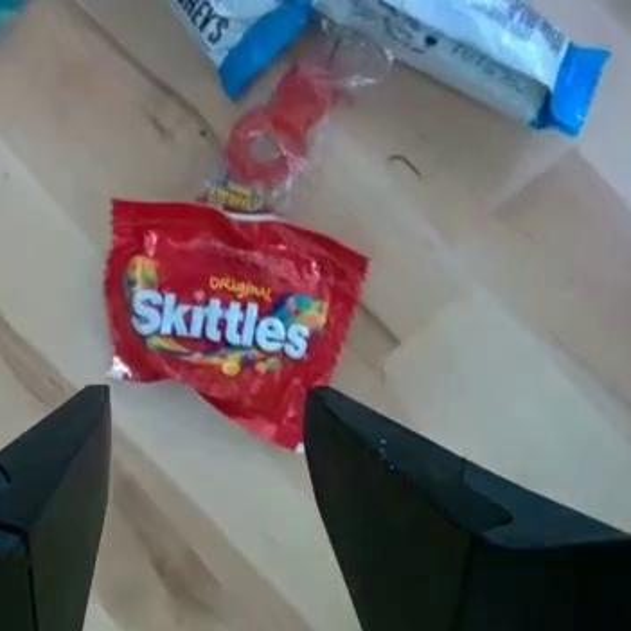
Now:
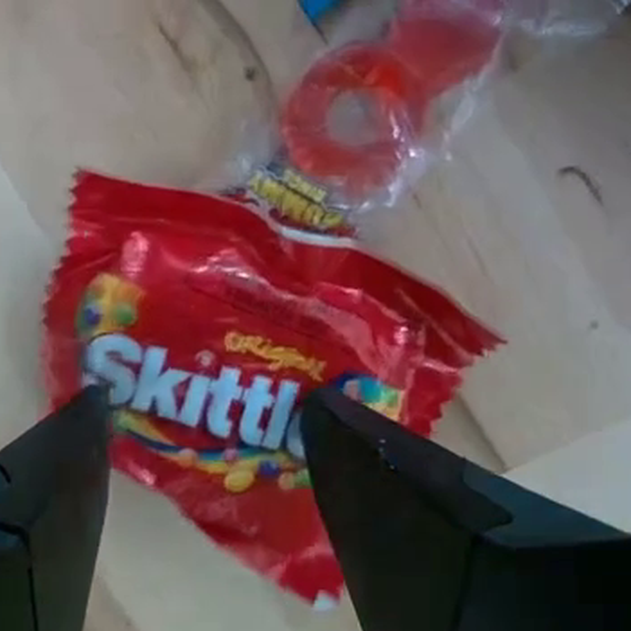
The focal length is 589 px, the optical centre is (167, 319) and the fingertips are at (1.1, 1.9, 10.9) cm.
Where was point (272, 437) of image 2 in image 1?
[246, 338]
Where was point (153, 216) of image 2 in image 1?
[158, 219]
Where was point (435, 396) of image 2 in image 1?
[346, 303]
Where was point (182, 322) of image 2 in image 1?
[183, 276]
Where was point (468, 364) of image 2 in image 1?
[361, 280]
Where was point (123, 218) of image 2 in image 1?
[141, 223]
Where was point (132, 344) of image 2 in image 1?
[156, 293]
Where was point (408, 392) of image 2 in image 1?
[329, 302]
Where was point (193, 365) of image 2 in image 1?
[192, 300]
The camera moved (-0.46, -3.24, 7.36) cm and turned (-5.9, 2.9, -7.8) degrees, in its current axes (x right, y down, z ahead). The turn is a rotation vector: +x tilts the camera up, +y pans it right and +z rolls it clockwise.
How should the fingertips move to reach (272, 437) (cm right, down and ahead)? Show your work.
In image 1: (246, 338)
Lens distortion: small
Without the rotation = (246, 338) rotated by (5.9, -2.9, 7.8) degrees = (217, 286)
Parallax in y = 286 - 437 = -151 px
Pixels from centre = 286 - 319 = -33 px
Depth = (focal length * move down - pixels from centre * move ahead) / parallax = (589 * (-3.24) - (-33) * 7.36) / (-151) = (-1908.36 - (-242.88)) / (-151) = -1665.48 / (-151) = 11.0 cm
Right of the camera = (x - centre x) * depth / focal length = (272 - 167) * 11.0 / 589 = 2.0 cm
Down from the camera = (y - centre y) * depth / focal length = (437 - 319) * 11.0 / 589 = 2.2 cm
Offset = (right, down, depth) - fingertips = (2.0, 2.2, 11.0) - (1.1, 1.9, 10.9) = (0.9, 0.3, 0.1) cm
Between the fingers? yes
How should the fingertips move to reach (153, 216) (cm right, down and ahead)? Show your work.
In image 1: (158, 219)
Lens distortion: small
Without the rotation = (158, 219) rotated by (5.9, -2.9, 7.8) degrees = (146, 153)
Parallax in y = 153 - 216 = -63 px
Pixels from centre = 153 - 319 = -166 px
Depth = (focal length * move down - pixels from centre * move ahead) / parallax = (589 * (-3.24) - (-166) * 7.36) / (-63) = (-1908.36 - (-1221.76)) / (-63) = -686.6 / (-63) = 10.9 cm
Right of the camera = (x - centre x) * depth / focal length = (153 - 167) * 10.9 / 589 = -0.3 cm
Down from the camera = (y - centre y) * depth / focal length = (216 - 319) * 10.9 / 589 = -1.9 cm
Offset = (right, down, depth) - fingertips = (-0.3, -1.9, 10.9) - (1.1, 1.9, 10.9) = (-1.4, -3.8, 0.0) cm
Between the fingers? no
